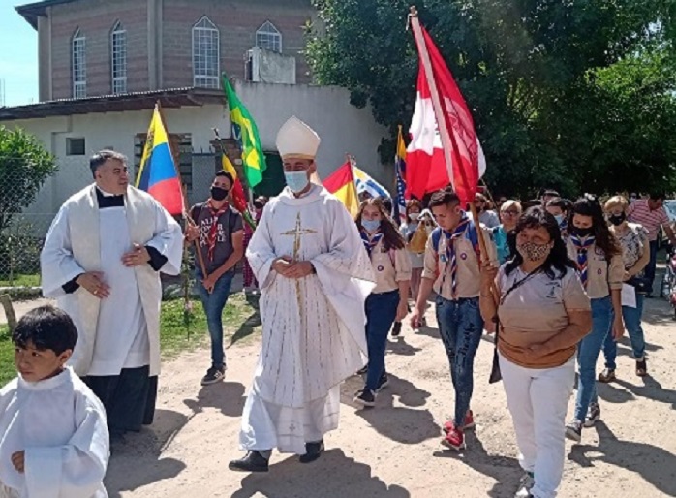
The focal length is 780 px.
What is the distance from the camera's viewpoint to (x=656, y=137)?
21.3 m

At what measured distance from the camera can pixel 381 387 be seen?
285 inches

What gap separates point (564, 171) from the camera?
59.9 ft

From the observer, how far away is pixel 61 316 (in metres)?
3.11

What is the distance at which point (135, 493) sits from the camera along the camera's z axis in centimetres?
491

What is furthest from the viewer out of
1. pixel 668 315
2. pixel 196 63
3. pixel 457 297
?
pixel 196 63

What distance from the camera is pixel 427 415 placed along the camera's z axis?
21.3ft

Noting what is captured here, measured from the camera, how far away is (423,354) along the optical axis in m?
8.77

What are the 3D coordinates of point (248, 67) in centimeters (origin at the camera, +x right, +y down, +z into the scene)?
(-236, -479, 2067)

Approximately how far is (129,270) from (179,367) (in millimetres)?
2734

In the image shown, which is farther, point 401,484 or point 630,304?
point 630,304

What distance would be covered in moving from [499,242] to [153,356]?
3183mm

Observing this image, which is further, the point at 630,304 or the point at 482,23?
the point at 482,23

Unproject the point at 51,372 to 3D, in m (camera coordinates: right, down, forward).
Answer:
(-1.12, 0.48, 3.07)

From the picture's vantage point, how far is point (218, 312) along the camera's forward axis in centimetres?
752

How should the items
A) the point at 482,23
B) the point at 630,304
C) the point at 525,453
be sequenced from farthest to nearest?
the point at 482,23 > the point at 630,304 > the point at 525,453

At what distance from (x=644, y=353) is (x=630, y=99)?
15.0 metres

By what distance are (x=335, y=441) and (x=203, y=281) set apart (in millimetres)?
2358

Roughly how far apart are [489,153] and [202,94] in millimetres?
6428

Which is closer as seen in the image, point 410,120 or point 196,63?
point 410,120

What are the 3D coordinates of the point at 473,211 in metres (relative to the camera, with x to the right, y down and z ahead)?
(0.80, -0.22, 4.67)

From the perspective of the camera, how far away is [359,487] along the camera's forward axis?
495 centimetres

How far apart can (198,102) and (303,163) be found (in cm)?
1184
